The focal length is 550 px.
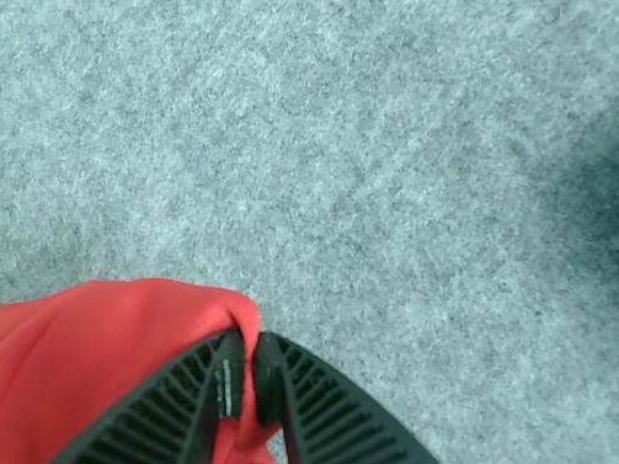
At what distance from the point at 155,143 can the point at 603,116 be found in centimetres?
14.6

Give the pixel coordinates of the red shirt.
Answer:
(63,369)

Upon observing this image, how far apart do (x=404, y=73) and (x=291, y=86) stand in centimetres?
3.8

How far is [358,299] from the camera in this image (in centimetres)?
17.0

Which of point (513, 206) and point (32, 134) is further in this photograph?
point (32, 134)

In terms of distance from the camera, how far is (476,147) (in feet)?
0.566

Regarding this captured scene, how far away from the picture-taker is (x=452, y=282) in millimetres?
166

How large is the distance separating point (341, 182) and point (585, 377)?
0.091m

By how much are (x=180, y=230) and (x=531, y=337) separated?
11.6 centimetres

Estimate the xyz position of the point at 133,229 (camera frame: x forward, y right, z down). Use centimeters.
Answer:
(19.3, -6.1, -0.1)

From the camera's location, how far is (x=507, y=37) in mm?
178

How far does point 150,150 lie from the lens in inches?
7.83

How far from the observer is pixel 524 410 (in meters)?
0.154

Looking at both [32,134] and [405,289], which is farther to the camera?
[32,134]

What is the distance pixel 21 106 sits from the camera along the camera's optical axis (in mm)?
217

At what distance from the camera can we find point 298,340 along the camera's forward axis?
0.172 metres

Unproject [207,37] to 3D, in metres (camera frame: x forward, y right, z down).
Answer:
(0.204, -0.037, -0.070)
